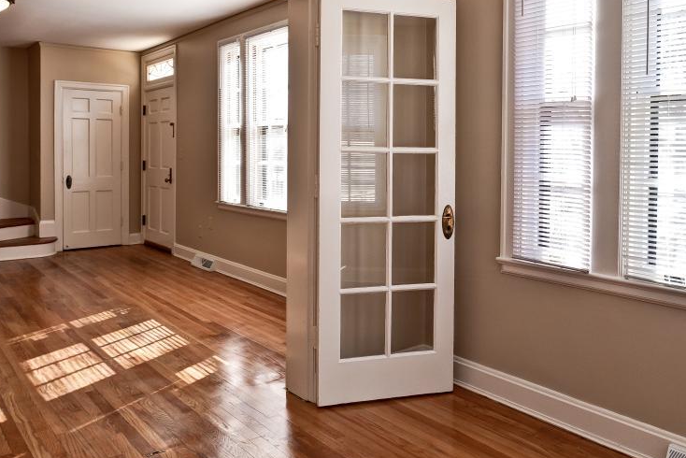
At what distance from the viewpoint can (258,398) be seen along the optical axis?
354 centimetres

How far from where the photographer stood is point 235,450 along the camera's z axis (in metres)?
2.90

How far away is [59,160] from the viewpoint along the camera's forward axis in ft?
28.7

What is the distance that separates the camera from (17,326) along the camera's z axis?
4986 millimetres

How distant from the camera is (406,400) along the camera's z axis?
3.54 meters

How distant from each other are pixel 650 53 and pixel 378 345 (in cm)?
193

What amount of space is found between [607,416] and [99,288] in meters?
4.98

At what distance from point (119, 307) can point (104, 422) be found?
2558 millimetres

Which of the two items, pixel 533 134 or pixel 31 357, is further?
pixel 31 357

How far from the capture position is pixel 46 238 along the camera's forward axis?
28.0 ft

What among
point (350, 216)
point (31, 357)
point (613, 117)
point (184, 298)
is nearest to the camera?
point (613, 117)

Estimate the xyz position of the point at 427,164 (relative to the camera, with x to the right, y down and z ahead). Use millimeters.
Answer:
(466, -350, 3593)

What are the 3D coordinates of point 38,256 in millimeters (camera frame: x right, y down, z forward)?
(-3837, 352, 8301)

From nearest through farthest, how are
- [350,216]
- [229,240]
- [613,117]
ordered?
[613,117] → [350,216] → [229,240]

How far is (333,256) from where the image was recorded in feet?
11.2

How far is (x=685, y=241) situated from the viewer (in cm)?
270

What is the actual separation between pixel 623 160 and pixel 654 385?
1002 millimetres

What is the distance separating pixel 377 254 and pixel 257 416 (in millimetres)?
1046

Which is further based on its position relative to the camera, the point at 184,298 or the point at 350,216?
the point at 184,298

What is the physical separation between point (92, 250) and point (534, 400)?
23.3 ft

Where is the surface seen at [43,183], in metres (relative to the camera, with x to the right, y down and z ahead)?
(-3.91, -0.59, 8.61)

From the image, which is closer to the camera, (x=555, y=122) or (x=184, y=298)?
(x=555, y=122)

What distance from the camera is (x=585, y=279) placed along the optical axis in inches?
122
